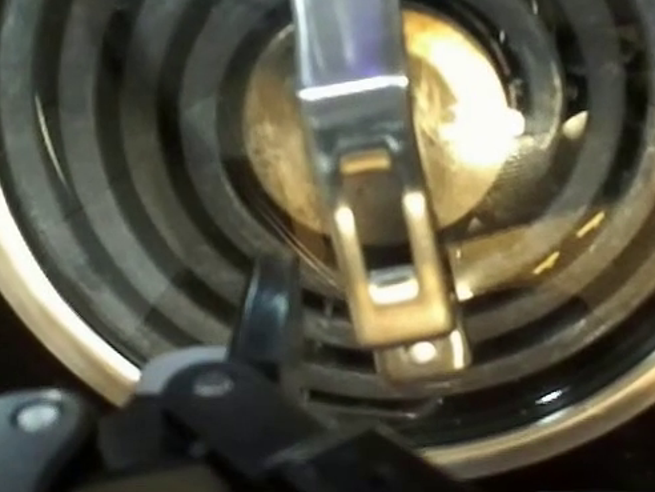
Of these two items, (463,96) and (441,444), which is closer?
(463,96)

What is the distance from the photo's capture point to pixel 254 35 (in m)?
0.19

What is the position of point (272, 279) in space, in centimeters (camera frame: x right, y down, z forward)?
(-0.8, 0.5, 14.7)

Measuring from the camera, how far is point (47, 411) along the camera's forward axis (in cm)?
11.1

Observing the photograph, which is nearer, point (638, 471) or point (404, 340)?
point (404, 340)

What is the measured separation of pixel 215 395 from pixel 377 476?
29mm

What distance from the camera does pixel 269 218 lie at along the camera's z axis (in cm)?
20.7

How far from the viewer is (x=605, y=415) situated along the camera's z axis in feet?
0.72

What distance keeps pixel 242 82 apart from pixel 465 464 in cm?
10.3

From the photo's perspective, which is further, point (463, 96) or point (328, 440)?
point (463, 96)

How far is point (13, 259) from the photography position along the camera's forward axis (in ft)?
0.69

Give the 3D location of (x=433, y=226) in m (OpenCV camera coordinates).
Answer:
(0.018, -0.003, 0.162)

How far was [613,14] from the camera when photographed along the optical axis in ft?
0.59

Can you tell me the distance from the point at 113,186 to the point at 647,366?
122 millimetres

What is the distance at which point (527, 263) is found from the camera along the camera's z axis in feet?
0.68

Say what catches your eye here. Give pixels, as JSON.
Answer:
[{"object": "glass lid", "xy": [128, 246]}]

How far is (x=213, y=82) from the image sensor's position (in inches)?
7.60

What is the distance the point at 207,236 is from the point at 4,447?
0.348 ft
